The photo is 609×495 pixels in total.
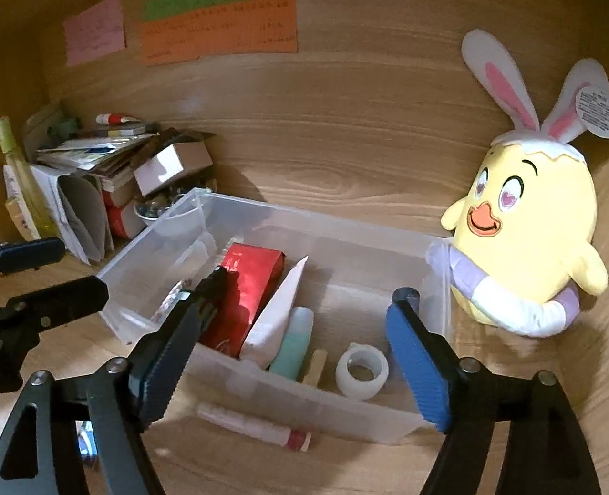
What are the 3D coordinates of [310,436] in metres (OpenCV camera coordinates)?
(0.006, 0.138, 0.184)

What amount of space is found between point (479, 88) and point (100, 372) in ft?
1.163

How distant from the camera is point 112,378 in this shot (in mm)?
63

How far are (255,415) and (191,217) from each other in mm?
208

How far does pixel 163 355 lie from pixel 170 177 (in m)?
0.270

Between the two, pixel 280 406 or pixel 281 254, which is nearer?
pixel 280 406

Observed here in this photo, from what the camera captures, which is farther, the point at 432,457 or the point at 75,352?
the point at 75,352

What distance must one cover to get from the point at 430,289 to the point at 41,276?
47.9cm

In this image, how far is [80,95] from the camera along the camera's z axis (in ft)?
1.079

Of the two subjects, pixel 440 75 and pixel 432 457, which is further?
pixel 440 75

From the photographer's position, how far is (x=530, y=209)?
0.566 ft

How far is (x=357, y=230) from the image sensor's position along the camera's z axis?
25.9 cm

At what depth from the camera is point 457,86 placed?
0.786ft

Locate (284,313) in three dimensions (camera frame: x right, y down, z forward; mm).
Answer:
(-17, 57, 251)

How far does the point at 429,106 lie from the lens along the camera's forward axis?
0.263m

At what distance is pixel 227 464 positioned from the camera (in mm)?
163

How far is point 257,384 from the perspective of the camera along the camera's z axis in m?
0.156

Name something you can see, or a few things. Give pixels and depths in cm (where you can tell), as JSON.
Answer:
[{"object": "tube", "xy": [256, 428], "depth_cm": 18.8}, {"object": "bin", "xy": [296, 396]}, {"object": "tabletop", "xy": [344, 486]}]
